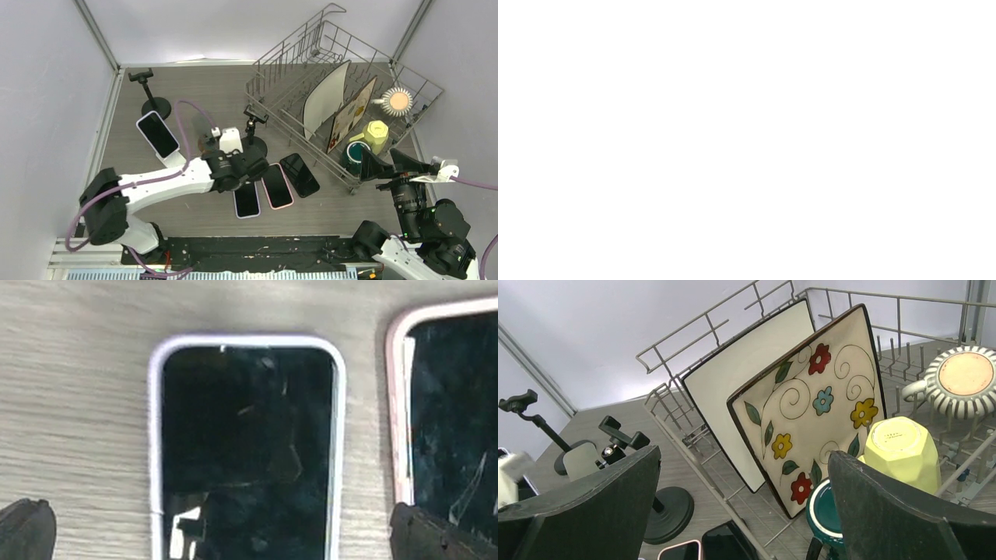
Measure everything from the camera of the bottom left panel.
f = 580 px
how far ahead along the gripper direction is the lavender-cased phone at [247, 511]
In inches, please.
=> 2.0 inches
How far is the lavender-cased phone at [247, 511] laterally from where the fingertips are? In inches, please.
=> right by 0.4 inches
